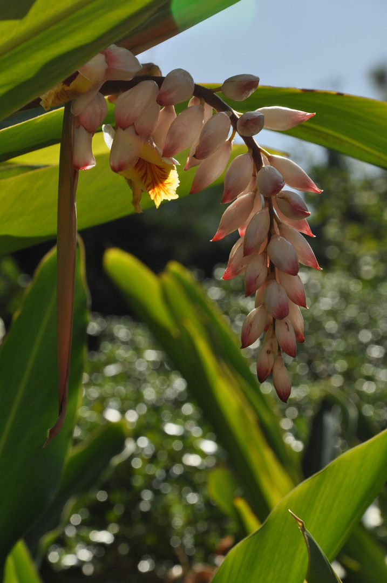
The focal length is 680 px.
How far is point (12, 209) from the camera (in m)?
0.500
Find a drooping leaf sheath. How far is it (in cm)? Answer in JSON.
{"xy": [66, 265], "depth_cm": 32.3}
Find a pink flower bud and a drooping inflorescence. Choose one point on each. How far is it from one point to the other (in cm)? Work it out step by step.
Pink flower bud: at (283, 117), depth ≈ 34.9 cm
Drooping inflorescence: at (210, 155), depth ≈ 34.9 cm
Gap in the image plane ≈ 4.2 cm
Depth gap = 34.9 - 34.9 = 0.0 cm
Total distance = √(gap in the image plane² + depth gap²) = √(4.2² + 0.0²) = 4.2 cm
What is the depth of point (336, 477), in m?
0.458
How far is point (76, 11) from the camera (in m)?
0.325
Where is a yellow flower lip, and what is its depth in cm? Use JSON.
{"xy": [154, 174], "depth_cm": 37.4}
